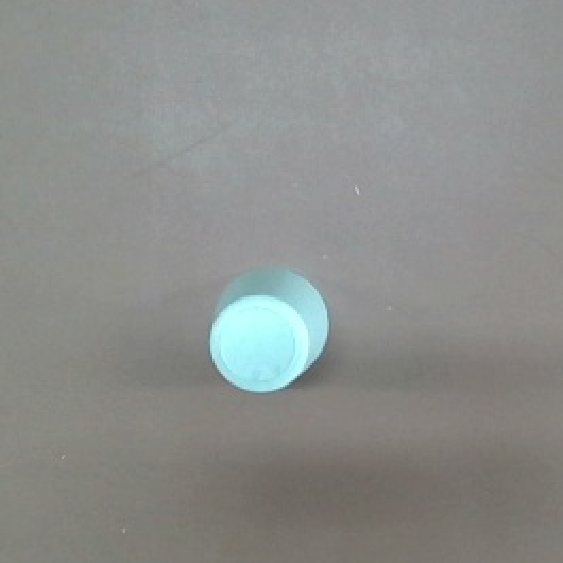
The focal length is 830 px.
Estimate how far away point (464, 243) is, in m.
0.541
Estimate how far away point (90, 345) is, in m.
0.551
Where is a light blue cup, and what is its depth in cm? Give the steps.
Location: (270, 328)
Edge pixels: (219, 306), (318, 356)
Apparent size = √((318 - 219)² + (356 - 306)²) = 111 px
Physical size ≈ 6.4 cm
Distance = focal length · physical size / apparent size = 830 · 6.4 / 111 = 47.9 cm
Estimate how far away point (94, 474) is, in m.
0.563
